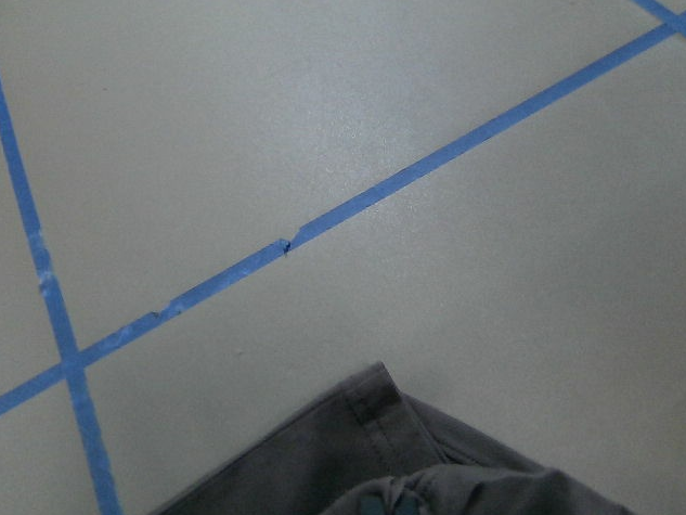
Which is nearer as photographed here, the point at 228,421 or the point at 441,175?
the point at 228,421

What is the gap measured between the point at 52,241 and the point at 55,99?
12.4 centimetres

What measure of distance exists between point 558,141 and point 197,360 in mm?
225

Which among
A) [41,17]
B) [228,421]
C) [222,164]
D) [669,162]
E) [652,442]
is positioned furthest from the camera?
[41,17]

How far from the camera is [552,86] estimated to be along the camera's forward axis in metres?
0.29

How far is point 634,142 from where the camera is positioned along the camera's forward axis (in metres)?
0.27

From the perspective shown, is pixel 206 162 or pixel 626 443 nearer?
pixel 626 443

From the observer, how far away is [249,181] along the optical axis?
0.976ft

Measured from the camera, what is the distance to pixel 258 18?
364 mm

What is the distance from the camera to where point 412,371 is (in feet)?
0.76

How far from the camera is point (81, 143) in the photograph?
0.33m

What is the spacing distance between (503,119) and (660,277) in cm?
11.8

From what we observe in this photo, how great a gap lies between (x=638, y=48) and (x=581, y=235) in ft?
0.45

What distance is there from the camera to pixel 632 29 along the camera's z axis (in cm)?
30.5

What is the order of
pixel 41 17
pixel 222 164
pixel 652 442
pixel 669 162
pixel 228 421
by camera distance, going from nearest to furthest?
pixel 652 442 → pixel 228 421 → pixel 669 162 → pixel 222 164 → pixel 41 17

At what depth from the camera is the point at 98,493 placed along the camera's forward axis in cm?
22.9

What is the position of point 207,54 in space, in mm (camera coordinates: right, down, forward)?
(-96, -144, 355)

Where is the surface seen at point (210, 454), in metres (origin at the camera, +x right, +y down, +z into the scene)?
(-0.060, 0.090, 0.229)

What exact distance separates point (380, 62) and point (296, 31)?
0.07m

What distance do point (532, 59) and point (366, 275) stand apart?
175 millimetres

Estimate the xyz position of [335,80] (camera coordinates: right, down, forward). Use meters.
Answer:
(-0.005, -0.114, 0.324)

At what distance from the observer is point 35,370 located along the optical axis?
10.33 inches

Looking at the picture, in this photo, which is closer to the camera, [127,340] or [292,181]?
[127,340]
